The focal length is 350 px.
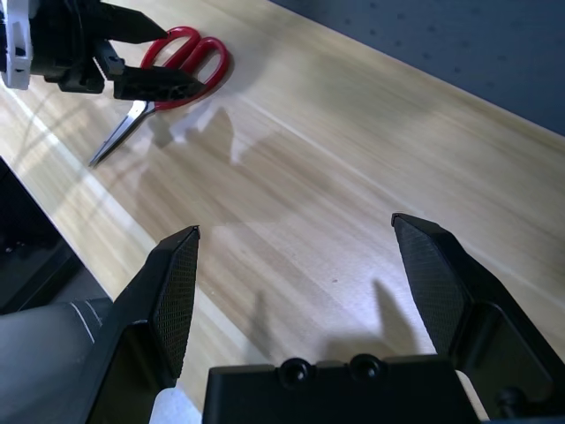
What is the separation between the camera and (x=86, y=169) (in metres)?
0.31

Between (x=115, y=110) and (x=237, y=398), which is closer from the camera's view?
(x=237, y=398)

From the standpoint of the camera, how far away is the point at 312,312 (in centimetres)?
22.7

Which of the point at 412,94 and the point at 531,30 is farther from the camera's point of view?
the point at 412,94

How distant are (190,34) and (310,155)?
17.7 centimetres

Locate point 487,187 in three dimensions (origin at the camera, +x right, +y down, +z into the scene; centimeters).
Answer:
(13.7, -1.7, 22.5)

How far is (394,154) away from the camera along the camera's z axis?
247mm

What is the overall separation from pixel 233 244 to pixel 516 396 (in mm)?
205

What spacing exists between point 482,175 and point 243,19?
0.25 metres

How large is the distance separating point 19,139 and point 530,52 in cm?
42.7

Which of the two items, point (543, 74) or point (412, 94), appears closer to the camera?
point (543, 74)

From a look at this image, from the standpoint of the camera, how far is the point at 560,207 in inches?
8.32

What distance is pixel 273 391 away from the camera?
2.40 inches

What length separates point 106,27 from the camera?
0.776 feet

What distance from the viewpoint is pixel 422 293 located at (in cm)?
10.7

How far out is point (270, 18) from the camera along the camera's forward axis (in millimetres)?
316

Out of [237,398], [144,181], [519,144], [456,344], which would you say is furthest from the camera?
[144,181]

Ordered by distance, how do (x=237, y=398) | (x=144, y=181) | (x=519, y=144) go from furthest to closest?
(x=144, y=181) → (x=519, y=144) → (x=237, y=398)

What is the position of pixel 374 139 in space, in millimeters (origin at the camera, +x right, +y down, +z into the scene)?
(71, -54, 254)

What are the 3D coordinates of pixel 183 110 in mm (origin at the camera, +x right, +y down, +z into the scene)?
(-83, -90, 305)

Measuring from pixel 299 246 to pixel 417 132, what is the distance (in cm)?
11.8

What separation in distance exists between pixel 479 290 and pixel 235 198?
0.668ft

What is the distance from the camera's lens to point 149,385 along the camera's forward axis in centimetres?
8.7
